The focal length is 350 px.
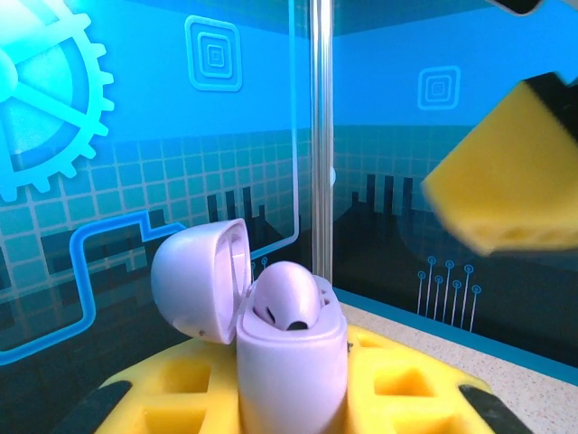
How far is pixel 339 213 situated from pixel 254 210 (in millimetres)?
240

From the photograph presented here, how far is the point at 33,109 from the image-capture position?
424 millimetres

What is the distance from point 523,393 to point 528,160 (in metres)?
0.610

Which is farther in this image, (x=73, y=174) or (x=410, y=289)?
(x=410, y=289)

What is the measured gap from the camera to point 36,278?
45.1cm

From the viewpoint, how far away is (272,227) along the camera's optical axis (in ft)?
2.555

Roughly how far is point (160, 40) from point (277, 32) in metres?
0.267

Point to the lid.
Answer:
(199, 280)

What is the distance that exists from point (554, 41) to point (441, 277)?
452mm

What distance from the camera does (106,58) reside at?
476 mm

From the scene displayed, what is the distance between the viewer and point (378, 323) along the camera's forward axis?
74.5 centimetres

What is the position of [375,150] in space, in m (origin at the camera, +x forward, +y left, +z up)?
(0.768, -0.189, 0.144)

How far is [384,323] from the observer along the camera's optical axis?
74.5 centimetres

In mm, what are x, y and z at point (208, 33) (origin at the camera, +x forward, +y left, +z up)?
(588, 136, 307)

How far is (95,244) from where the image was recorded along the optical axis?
1.645 feet

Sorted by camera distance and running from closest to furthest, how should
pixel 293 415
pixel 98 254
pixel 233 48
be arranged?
pixel 293 415
pixel 98 254
pixel 233 48

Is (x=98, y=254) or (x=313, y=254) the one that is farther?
(x=313, y=254)

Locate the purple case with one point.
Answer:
(289, 371)

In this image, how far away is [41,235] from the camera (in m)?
0.449
